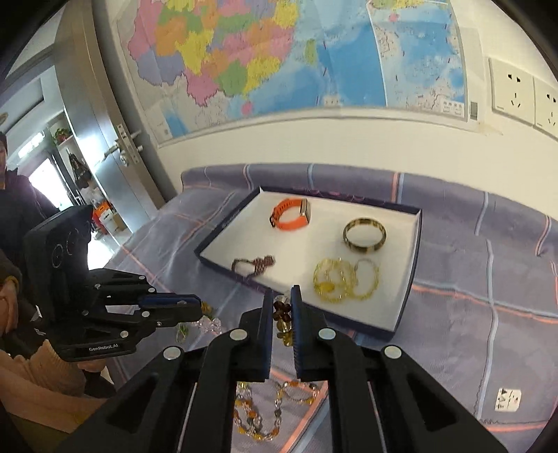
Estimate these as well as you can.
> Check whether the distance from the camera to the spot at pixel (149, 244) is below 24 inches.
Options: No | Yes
Yes
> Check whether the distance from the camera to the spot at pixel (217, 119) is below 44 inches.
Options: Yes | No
Yes
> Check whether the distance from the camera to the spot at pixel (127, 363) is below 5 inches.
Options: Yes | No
No
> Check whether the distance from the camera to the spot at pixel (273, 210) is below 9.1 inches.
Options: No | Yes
No
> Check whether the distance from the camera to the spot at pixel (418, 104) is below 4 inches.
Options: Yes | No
No
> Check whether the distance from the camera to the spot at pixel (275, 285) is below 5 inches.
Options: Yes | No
No
